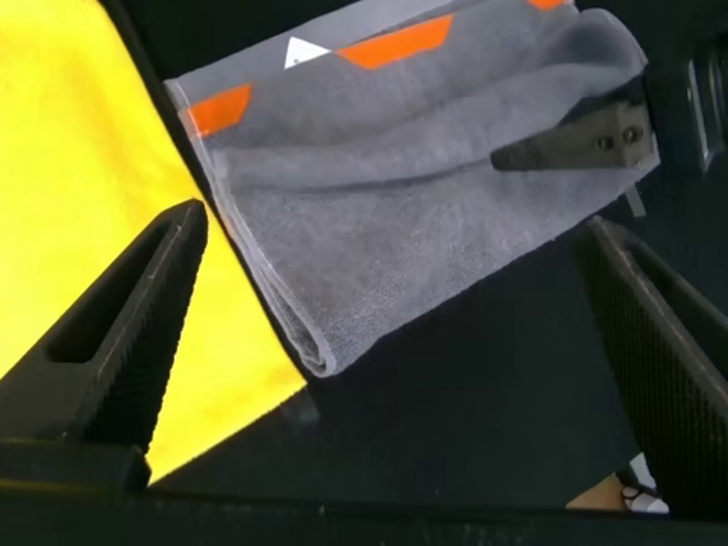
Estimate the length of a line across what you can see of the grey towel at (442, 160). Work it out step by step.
Actual size ≈ 15.5 cm
Opposite edges: (384, 67), (507, 262)
Size in the image = √((507 - 384)² + (262 - 67)²) = 231 px
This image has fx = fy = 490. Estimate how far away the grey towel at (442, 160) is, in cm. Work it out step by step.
Distance = focal length · actual size / size in the image = 490 · 15.5 / 231 = 32.9 cm
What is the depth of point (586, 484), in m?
0.359
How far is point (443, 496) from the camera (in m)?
0.320
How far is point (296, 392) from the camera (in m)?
0.293
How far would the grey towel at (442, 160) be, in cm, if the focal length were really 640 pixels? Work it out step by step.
Distance = focal length · actual size / size in the image = 640 · 15.5 / 231 = 42.9 cm
